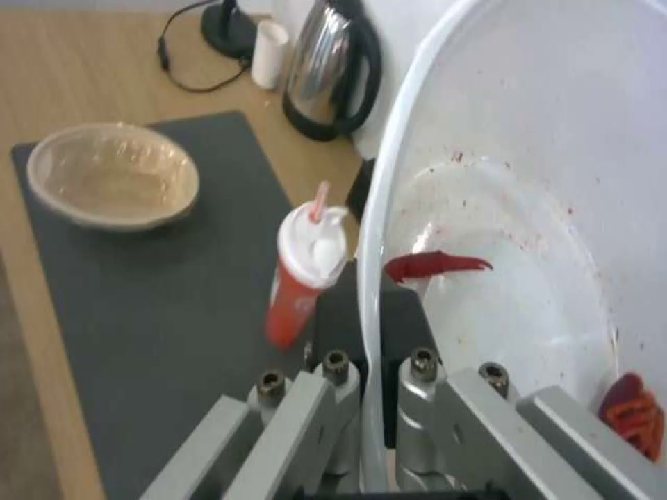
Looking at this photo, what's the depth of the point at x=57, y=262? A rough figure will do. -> 473mm.
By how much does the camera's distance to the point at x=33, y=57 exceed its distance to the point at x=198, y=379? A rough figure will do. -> 127mm.
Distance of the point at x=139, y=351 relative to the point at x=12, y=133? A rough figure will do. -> 350mm.
